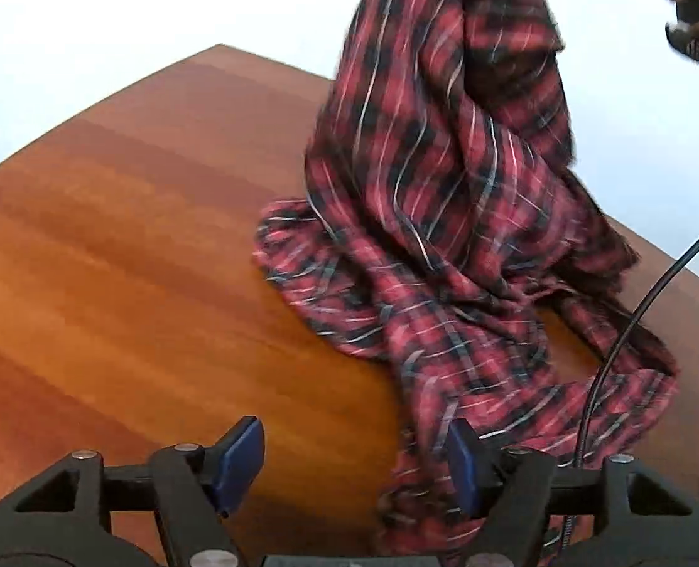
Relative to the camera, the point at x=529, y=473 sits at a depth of 3.3 in.
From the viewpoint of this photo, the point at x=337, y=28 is 28.5 in away.
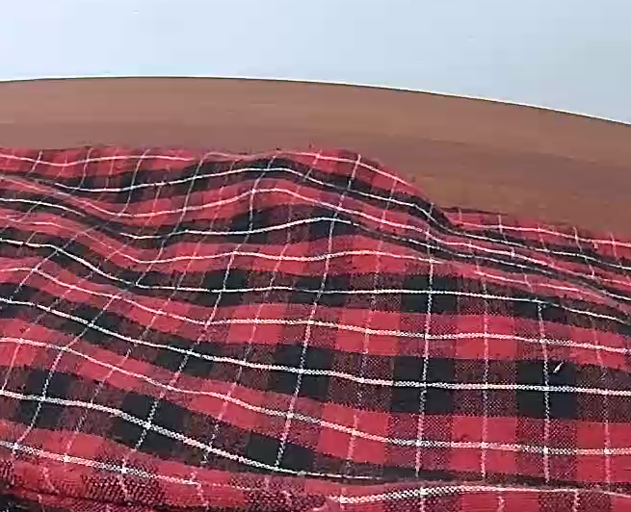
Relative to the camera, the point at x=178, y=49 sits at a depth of 20.9 in.
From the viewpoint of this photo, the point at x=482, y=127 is 16.4 in away.
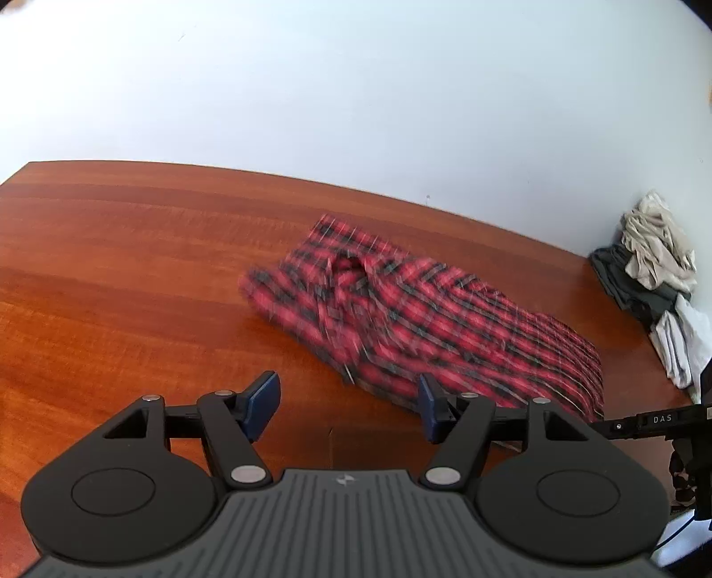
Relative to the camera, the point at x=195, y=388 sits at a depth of 10.2 in.
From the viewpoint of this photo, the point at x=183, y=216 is 16.5 in away.
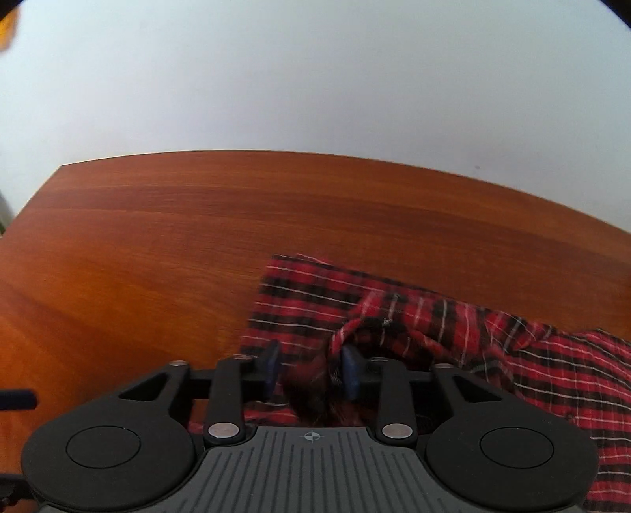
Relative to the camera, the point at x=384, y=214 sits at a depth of 15.6 in.
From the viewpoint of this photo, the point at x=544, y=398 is 8.5 in away.
